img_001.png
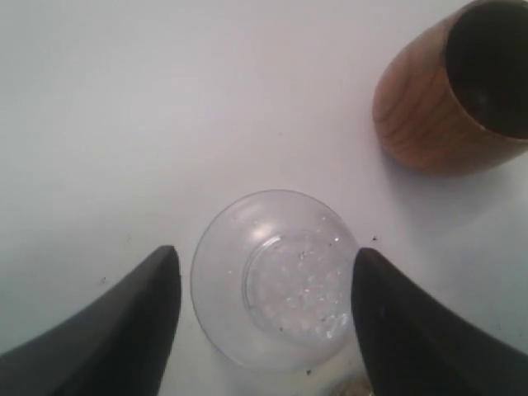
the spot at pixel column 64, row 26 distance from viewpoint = 0.220 meters
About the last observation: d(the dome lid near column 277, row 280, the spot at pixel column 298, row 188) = 0.050 meters
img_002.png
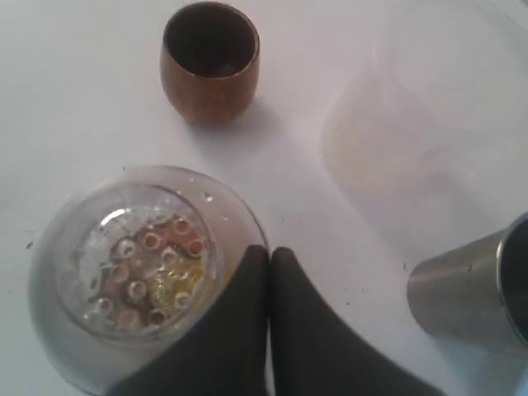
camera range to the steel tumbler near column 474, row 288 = 0.236 meters
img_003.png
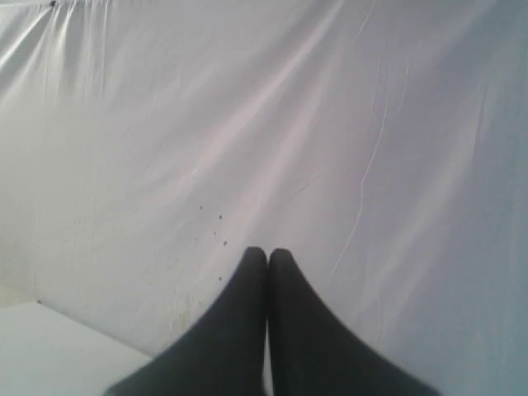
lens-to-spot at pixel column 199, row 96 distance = 0.981 meters
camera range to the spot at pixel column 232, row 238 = 0.937 meters
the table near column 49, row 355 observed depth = 0.969 meters
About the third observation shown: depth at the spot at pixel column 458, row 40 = 0.719 meters
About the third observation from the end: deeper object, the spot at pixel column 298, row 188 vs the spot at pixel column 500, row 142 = the spot at pixel column 298, row 188
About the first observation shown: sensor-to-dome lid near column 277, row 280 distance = 0.212 meters
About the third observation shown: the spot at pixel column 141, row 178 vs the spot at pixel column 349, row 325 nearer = the spot at pixel column 349, row 325
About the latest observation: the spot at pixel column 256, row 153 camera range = 0.905 meters
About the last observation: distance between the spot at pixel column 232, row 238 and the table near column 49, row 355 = 0.517 meters
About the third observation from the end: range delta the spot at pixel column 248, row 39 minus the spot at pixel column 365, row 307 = 0.127 meters
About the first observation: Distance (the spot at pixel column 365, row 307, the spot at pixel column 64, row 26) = 0.209 meters
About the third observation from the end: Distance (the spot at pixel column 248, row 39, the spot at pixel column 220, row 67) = 0.024 meters
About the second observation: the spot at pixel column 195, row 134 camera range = 0.335 meters
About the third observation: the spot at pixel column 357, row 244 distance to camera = 0.797 meters
